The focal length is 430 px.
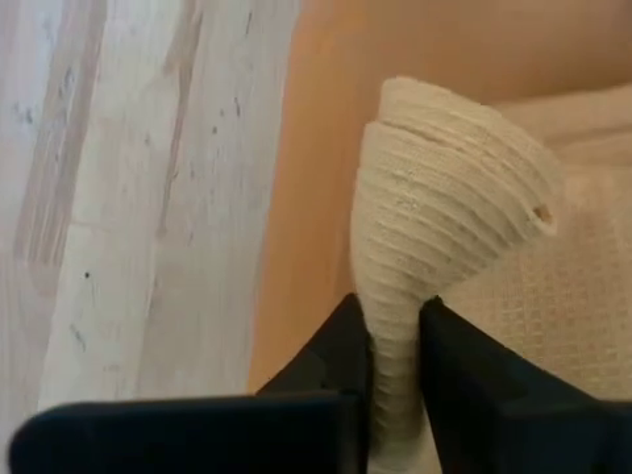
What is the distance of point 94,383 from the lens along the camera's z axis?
0.199 meters

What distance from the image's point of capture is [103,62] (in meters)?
0.203

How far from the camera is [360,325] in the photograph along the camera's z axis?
0.274ft

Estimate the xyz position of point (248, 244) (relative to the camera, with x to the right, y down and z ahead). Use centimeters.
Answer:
(-2.8, 0.3, 18.5)

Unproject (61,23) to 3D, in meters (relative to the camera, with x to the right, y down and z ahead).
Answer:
(-0.117, -0.099, 0.209)

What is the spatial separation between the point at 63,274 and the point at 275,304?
0.334 ft

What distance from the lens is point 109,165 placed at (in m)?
0.201

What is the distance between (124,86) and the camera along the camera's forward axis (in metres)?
0.201

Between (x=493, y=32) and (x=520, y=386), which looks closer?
(x=520, y=386)

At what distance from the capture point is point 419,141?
0.298 ft

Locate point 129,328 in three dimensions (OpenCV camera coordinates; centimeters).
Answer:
(-8.2, 4.1, 19.6)

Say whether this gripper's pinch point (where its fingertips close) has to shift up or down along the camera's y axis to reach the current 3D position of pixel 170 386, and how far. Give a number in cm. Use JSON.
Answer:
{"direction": "down", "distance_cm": 4.5}

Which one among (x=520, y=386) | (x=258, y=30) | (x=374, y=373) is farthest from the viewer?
(x=258, y=30)

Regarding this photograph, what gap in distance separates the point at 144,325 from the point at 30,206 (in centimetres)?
7.9

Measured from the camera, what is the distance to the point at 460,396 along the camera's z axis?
0.227 feet

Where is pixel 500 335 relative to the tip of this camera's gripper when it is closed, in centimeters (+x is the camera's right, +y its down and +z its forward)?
(3.4, 0.9, 1.3)

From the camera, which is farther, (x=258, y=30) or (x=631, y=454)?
(x=258, y=30)

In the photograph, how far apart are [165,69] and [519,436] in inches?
7.84

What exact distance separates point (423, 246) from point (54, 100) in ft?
0.648

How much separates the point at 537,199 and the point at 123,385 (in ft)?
0.609

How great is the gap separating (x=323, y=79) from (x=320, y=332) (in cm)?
12.6

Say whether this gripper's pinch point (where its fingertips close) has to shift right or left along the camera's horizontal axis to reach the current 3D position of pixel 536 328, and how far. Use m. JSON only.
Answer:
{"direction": "right", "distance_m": 0.044}

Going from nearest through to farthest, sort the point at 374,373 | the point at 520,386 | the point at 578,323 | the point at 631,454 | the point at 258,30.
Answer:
1. the point at 631,454
2. the point at 520,386
3. the point at 374,373
4. the point at 578,323
5. the point at 258,30

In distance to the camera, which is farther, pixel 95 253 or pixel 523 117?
pixel 95 253

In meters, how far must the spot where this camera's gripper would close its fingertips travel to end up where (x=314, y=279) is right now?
0.069

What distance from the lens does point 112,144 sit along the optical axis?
20.1cm

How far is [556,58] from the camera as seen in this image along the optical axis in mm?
151
